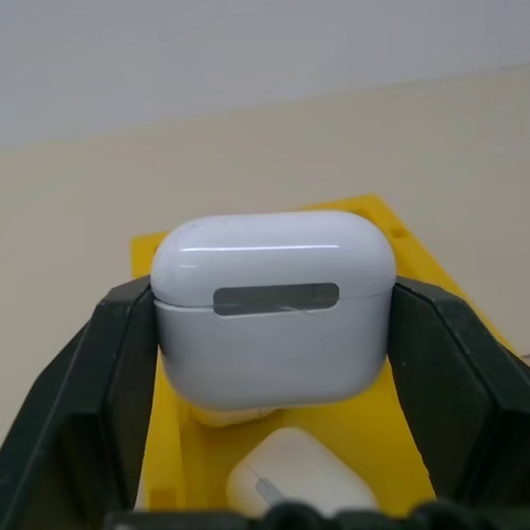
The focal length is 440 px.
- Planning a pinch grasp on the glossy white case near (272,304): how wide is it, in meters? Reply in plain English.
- Measured across, the glossy white case near (272,304) comes to 0.047 m.
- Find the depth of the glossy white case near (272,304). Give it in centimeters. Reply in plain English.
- From where the picture was taken, the glossy white case near (272,304) is about 8.5 cm away.
